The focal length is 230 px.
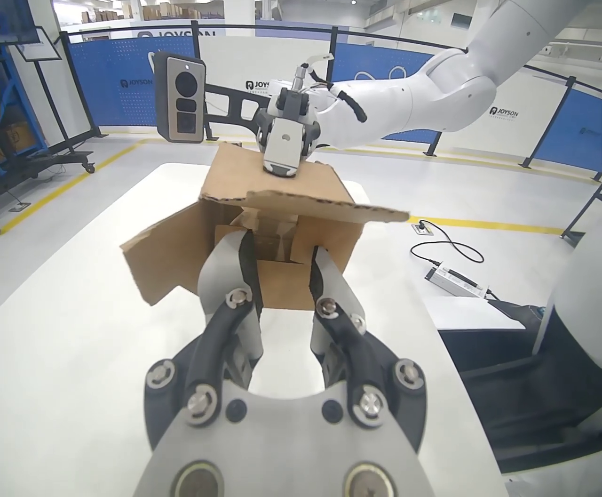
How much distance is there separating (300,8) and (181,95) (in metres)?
5.44

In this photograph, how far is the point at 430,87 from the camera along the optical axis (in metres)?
0.32

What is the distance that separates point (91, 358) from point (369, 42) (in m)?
3.27

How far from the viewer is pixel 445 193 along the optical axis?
2.10 meters

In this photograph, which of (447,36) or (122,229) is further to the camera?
(447,36)

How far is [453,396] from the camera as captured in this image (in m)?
0.24

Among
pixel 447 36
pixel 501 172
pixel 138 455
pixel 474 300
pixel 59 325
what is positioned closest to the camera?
pixel 138 455

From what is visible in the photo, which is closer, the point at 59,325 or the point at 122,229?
the point at 59,325

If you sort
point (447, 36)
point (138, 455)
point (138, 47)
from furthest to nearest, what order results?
point (447, 36) > point (138, 47) > point (138, 455)

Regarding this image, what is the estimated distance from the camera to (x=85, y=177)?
6.181 feet

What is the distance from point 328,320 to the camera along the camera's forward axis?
0.08m

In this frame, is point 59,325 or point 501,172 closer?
point 59,325

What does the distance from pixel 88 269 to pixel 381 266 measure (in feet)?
1.56

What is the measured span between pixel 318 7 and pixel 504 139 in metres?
3.74

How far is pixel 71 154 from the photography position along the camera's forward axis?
189.6 cm

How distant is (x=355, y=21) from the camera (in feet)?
12.16

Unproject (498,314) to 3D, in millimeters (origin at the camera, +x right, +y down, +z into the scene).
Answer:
(618, 181, 621)

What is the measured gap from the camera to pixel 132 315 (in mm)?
282

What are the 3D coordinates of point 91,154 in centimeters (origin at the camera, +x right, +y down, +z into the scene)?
(-213.2, -106.7, 231.8)

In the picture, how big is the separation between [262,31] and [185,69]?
305.6cm

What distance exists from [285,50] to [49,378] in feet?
9.93

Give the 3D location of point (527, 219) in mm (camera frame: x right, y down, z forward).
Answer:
(2077, -285, 1802)

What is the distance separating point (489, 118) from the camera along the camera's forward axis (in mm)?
2554
